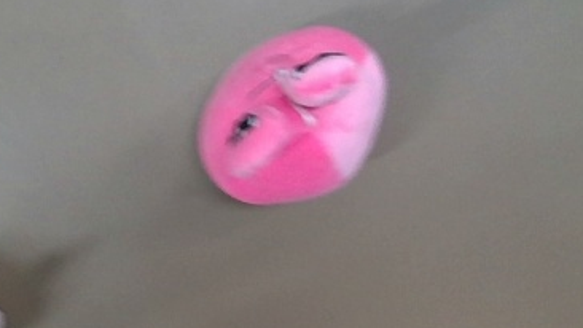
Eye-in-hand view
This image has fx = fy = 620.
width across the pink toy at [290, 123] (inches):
7.7
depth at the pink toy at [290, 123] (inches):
22.7
